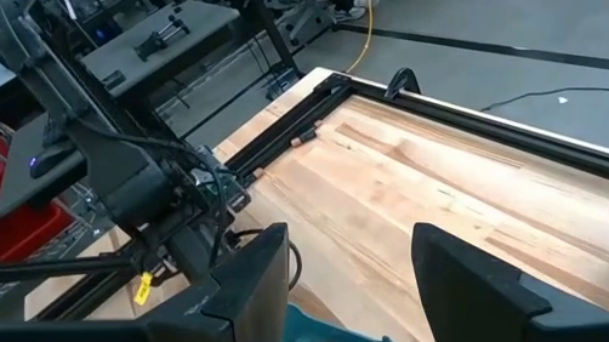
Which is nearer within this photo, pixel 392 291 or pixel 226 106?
pixel 392 291

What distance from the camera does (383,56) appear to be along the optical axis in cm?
266.8

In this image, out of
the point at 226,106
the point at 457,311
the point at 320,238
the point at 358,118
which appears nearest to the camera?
the point at 457,311

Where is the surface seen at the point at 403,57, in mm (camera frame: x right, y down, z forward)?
(648, -741, 2543)

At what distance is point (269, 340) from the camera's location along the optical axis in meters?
0.08

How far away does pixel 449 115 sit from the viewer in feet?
1.95

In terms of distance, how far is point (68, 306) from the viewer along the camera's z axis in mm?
665

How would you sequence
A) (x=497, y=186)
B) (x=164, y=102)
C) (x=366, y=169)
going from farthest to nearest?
1. (x=164, y=102)
2. (x=366, y=169)
3. (x=497, y=186)

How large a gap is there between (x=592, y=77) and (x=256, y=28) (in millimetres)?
2258

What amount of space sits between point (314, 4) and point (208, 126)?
1.40 metres

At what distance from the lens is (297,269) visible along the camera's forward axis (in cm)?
52.2

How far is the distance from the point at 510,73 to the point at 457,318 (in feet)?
7.28

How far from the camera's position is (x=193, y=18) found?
1.18 metres

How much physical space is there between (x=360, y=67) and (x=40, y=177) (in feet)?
6.96

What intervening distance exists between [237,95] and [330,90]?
2426 millimetres

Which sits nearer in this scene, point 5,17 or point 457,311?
point 457,311

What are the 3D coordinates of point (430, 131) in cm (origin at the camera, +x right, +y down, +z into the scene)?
(19.6, -6.1, 60.5)

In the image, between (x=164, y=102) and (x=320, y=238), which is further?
(x=164, y=102)

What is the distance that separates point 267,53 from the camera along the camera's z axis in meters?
3.34

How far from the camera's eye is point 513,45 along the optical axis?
2125 millimetres

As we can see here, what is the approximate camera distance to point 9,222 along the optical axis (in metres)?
2.10

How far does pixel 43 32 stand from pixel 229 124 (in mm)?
2420

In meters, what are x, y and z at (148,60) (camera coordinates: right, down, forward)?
(-0.414, -0.295, 1.060)
